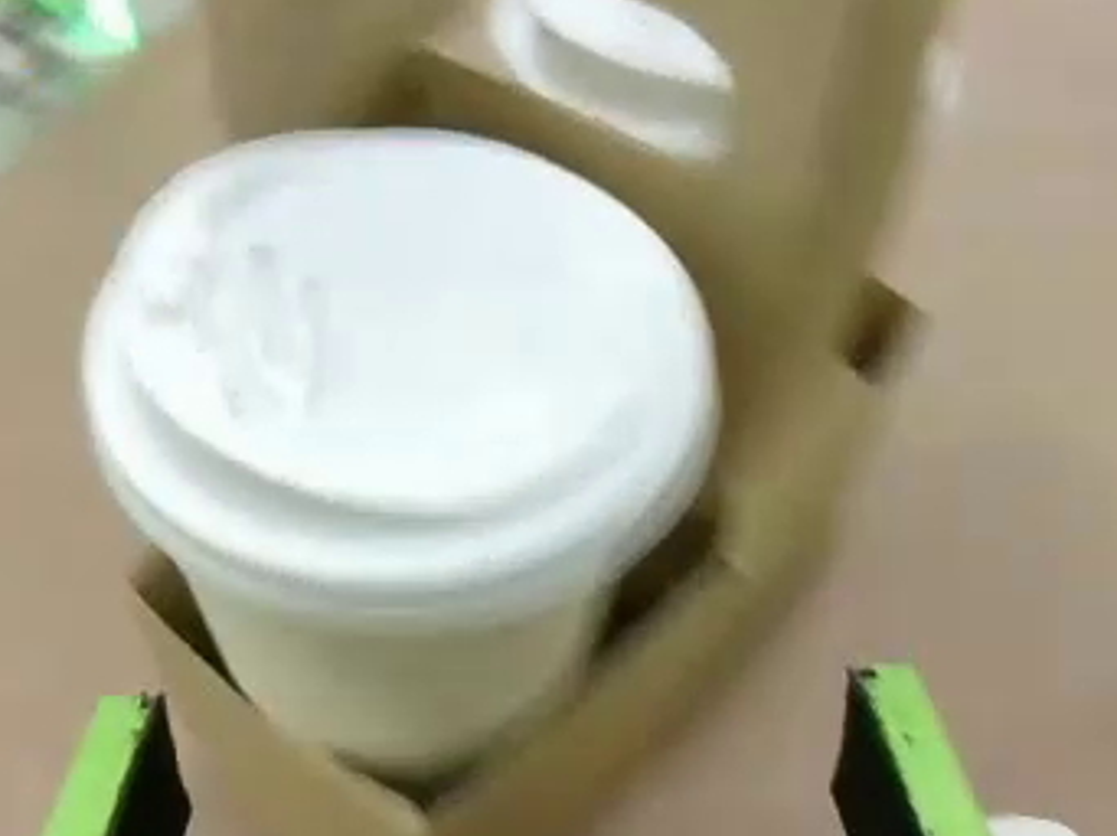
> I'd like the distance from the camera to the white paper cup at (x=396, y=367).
about 15.4 cm
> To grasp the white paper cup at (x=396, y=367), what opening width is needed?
about 8.1 cm
